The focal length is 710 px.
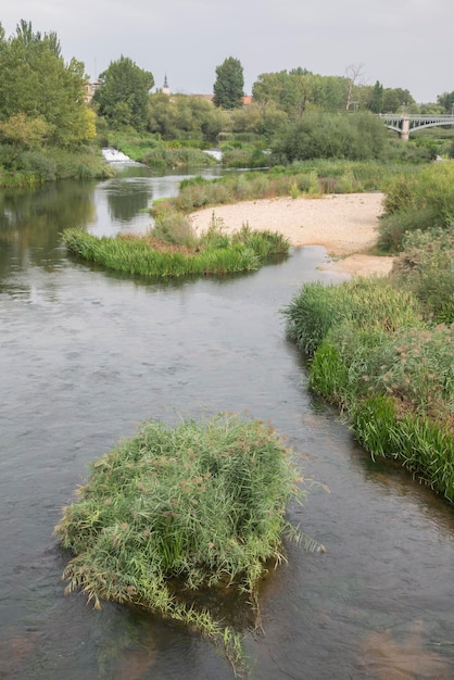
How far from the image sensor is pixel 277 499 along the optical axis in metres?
8.61

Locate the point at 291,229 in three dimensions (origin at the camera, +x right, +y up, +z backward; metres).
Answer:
(2.76, 4.72, -30.34)

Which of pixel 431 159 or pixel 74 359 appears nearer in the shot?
pixel 74 359

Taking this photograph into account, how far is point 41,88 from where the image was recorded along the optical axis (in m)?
54.2

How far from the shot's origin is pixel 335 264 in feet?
78.4

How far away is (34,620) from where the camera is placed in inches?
285

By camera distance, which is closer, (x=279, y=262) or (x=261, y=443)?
(x=261, y=443)

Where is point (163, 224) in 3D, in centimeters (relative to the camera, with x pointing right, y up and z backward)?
(-224, 409, -2506)

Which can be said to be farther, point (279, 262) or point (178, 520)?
point (279, 262)

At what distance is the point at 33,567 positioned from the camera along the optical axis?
26.4 ft

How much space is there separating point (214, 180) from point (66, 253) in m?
17.9

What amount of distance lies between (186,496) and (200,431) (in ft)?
4.52

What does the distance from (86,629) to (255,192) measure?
3490cm

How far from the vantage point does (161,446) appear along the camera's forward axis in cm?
860

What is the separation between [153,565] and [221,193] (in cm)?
3192

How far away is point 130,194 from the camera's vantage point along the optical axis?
44469mm

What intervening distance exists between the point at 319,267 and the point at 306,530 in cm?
1549

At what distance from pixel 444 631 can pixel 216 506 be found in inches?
104

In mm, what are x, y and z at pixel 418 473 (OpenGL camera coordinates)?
(2768, -1921, -10242)

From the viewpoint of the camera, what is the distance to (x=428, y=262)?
1596 cm

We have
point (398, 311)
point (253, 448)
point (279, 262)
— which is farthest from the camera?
point (279, 262)

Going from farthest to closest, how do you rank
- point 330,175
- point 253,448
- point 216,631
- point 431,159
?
1. point 431,159
2. point 330,175
3. point 253,448
4. point 216,631

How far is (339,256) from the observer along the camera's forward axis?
2531 centimetres
